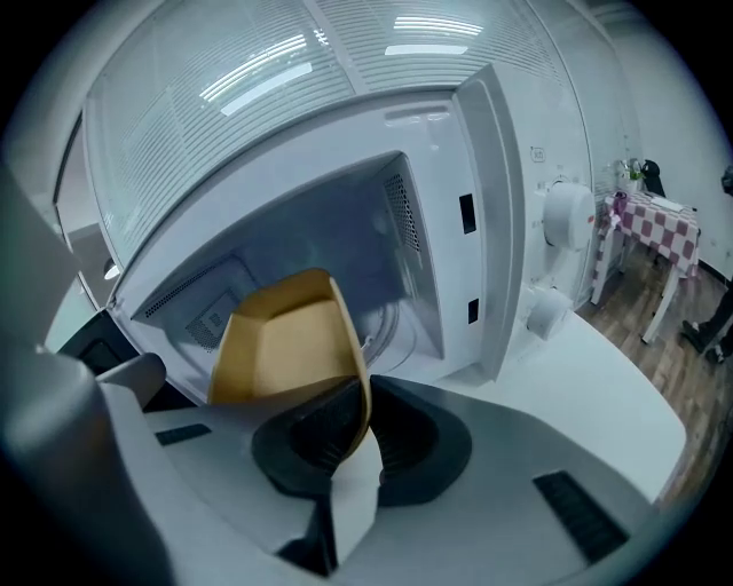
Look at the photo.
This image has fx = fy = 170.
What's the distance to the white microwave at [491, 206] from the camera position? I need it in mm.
80 millimetres

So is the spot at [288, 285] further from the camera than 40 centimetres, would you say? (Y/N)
N

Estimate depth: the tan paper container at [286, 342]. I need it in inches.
6.2 inches

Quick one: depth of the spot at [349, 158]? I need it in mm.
71 millimetres

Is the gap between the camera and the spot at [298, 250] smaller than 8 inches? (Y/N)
N

